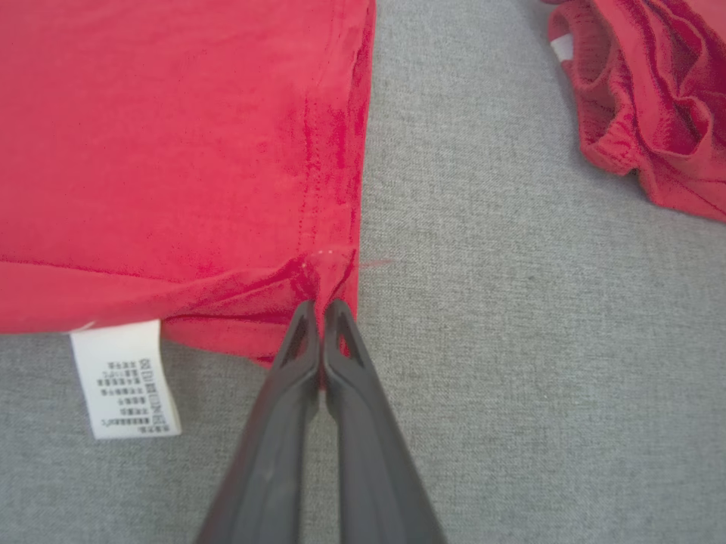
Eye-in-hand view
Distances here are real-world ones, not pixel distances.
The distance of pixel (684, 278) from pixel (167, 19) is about 0.251m.
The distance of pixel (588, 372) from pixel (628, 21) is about 0.144m.
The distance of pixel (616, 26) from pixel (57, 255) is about 0.234m.
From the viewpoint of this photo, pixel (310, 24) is 0.177m away.
